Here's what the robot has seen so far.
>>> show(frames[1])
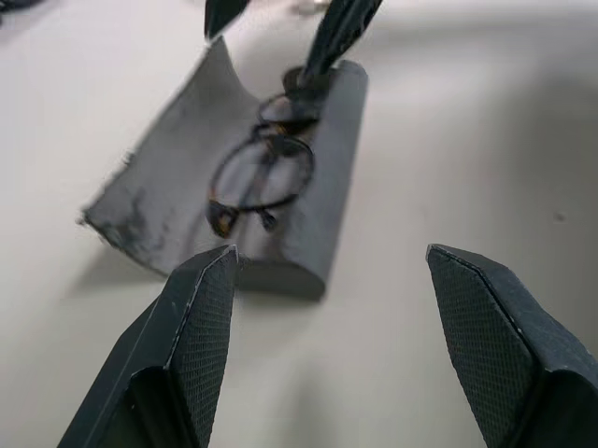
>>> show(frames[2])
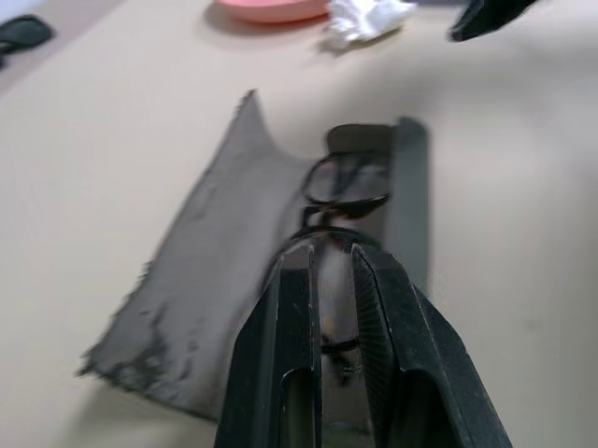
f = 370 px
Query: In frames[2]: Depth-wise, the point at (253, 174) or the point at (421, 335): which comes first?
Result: The point at (421, 335), by the look of it.
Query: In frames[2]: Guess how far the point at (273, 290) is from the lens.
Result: Looks like 0.076 m.
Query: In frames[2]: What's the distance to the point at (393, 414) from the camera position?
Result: 0.062 m or so.
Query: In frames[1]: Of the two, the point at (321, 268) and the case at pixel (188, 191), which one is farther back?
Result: The more distant is the case at pixel (188, 191).
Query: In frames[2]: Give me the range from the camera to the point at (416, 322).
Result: About 0.066 m.
